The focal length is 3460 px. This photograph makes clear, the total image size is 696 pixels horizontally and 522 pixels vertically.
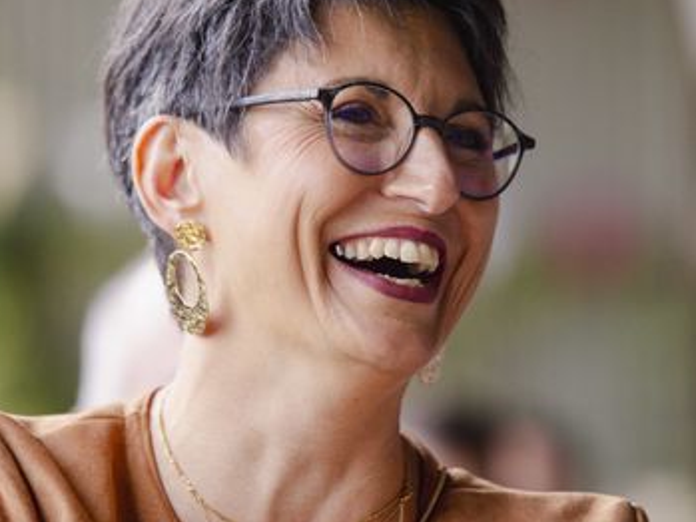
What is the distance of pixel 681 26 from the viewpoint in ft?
45.2

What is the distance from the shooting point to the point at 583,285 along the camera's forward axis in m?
13.7

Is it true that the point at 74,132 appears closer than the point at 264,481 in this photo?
No

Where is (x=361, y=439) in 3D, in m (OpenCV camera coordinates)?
(0.01, 0.17, 3.32)

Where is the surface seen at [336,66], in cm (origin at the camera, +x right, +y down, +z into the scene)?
(-1, -18, 321)

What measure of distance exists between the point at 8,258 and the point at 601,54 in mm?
2511

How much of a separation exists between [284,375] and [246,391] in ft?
0.19

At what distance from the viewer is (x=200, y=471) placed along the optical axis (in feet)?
11.0

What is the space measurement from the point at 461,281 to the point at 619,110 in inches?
415

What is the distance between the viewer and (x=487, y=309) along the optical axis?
44.3 ft

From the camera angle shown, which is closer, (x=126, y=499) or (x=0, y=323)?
(x=126, y=499)

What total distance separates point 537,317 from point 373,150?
412 inches

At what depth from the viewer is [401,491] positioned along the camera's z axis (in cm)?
343

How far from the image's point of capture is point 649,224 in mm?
13704

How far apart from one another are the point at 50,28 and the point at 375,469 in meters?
10.4

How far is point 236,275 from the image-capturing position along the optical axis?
3251 millimetres

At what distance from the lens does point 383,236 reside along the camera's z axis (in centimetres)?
317

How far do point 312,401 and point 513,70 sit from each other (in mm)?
502

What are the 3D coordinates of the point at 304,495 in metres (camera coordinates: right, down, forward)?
(-0.04, 0.23, 3.32)

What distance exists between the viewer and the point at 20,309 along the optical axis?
13095 millimetres

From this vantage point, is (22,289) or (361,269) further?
(22,289)
